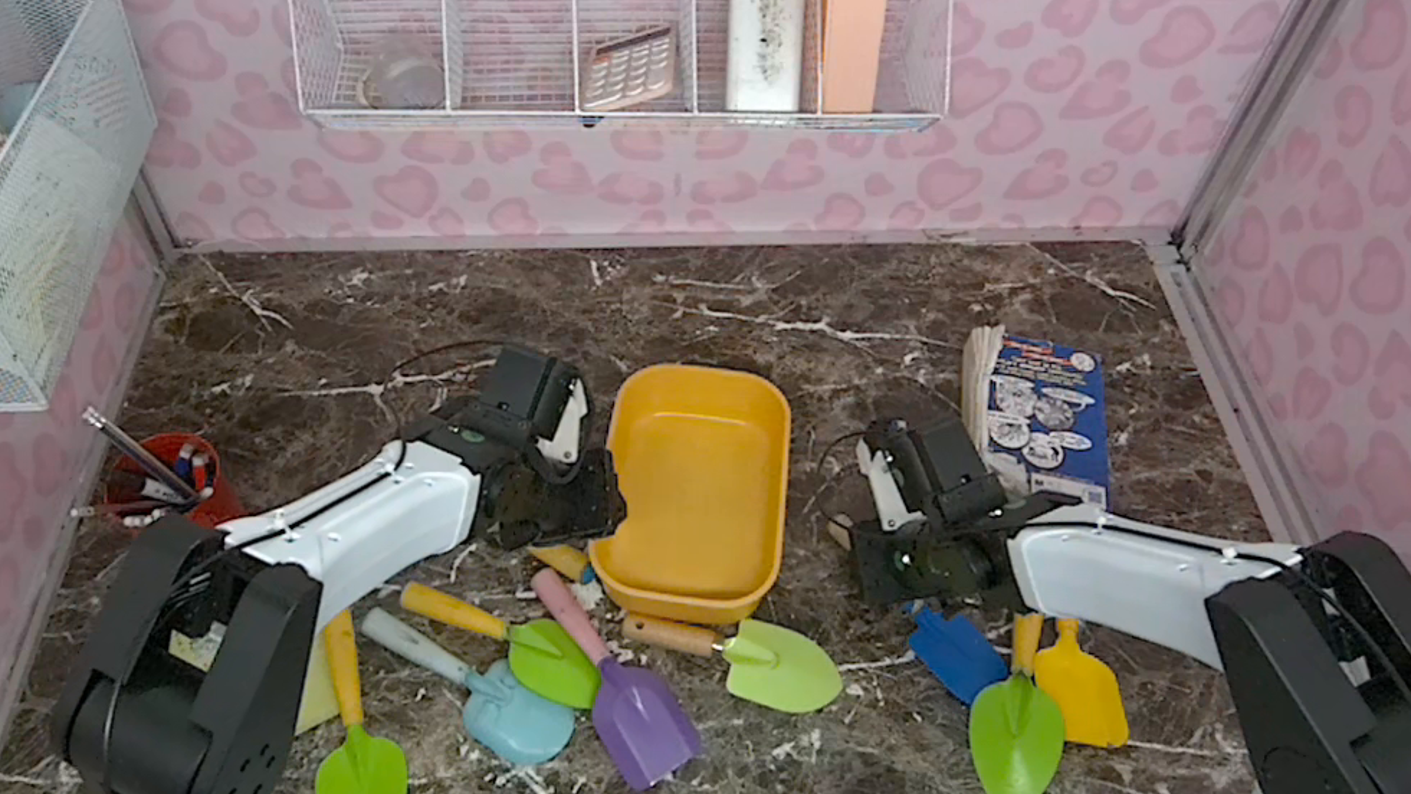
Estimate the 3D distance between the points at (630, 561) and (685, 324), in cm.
29.5
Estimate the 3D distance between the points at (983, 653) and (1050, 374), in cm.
31.2
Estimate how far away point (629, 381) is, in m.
1.023
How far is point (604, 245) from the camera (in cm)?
122.6
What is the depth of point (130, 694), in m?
0.494
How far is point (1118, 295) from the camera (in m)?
1.188
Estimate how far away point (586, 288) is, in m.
1.195
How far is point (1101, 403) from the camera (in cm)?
106.0
